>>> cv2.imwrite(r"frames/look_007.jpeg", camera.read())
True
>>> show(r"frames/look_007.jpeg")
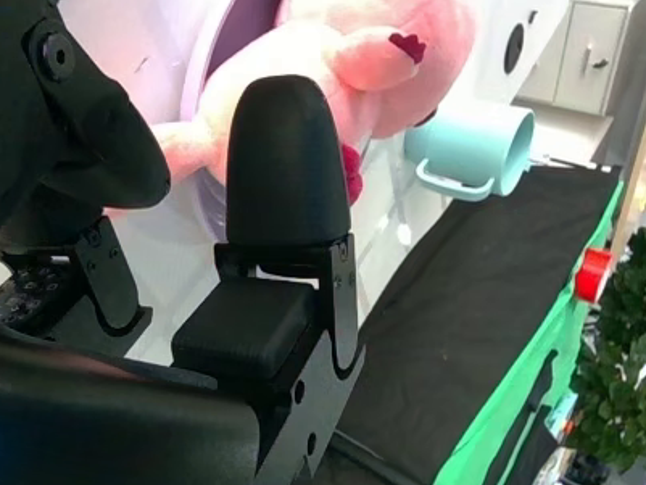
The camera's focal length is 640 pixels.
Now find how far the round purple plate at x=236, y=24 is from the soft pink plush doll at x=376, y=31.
~10.1cm.
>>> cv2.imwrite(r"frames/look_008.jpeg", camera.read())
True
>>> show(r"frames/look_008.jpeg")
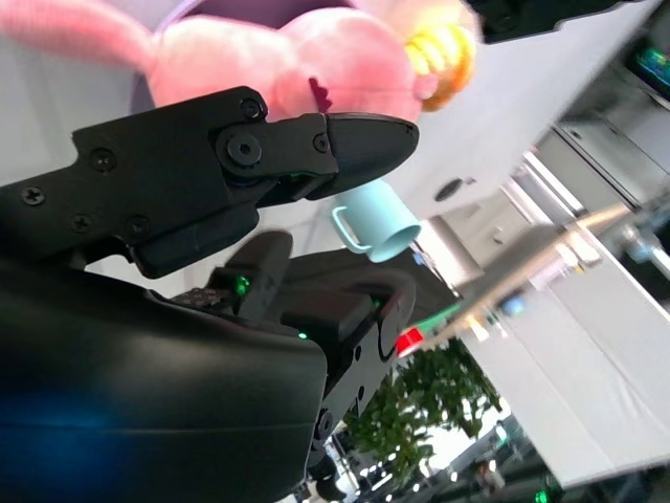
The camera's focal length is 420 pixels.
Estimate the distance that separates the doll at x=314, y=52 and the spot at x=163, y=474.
~21.9cm.
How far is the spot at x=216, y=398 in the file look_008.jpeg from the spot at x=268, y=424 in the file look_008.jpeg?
~1.2cm.
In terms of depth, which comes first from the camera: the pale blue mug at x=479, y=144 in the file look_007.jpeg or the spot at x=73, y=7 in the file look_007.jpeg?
The spot at x=73, y=7 in the file look_007.jpeg.
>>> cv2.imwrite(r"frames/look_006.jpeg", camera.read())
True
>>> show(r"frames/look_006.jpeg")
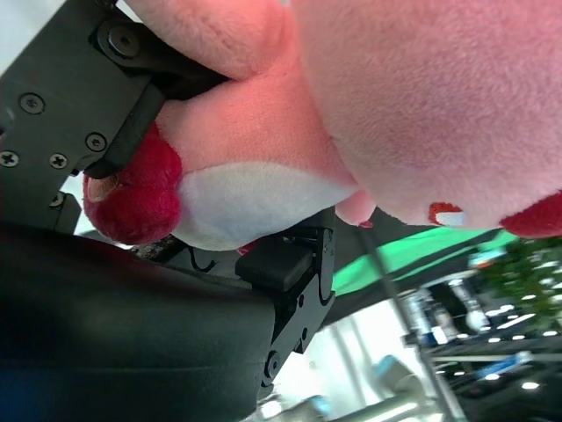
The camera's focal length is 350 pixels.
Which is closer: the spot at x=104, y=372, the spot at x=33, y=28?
The spot at x=104, y=372.
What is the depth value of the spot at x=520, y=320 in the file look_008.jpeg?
~231.0cm.
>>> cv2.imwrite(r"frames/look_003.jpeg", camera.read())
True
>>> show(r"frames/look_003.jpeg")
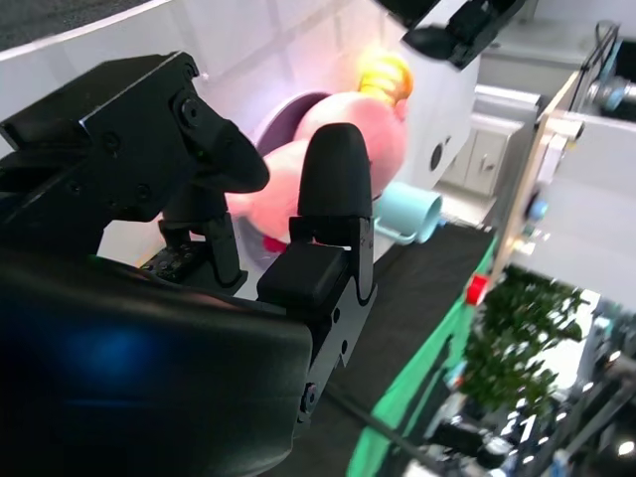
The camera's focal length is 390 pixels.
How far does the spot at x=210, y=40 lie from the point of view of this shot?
~29.2cm.
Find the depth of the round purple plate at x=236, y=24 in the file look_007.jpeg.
~34.5cm.
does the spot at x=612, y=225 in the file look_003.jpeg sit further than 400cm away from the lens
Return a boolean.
False
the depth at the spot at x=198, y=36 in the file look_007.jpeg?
~34.0cm.
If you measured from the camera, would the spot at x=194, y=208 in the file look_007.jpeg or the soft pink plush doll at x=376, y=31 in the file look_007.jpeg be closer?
The soft pink plush doll at x=376, y=31 in the file look_007.jpeg.
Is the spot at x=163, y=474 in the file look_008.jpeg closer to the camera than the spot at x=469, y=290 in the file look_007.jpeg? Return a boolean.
True
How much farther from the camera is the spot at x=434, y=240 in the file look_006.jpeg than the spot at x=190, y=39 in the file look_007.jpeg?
43.0cm.
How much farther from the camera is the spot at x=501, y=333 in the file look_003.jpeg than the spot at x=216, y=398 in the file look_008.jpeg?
387.8cm.
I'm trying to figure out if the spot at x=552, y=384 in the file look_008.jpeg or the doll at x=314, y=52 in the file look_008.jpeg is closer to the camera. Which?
The doll at x=314, y=52 in the file look_008.jpeg.
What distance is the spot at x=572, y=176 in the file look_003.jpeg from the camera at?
~210.3cm.
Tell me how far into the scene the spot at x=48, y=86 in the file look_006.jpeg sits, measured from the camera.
~6.3cm.
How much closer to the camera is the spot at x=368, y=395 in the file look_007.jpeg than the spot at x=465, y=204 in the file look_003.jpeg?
119.9cm.
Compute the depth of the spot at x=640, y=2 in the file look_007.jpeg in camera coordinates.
~190.2cm.
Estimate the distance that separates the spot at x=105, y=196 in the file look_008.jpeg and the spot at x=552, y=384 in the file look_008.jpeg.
~258.2cm.
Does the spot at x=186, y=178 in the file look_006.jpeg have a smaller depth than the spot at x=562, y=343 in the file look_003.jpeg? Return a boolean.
True
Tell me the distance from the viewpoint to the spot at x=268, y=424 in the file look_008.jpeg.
~7.3cm.
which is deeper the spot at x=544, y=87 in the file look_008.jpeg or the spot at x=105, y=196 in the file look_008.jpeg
The spot at x=544, y=87 in the file look_008.jpeg.
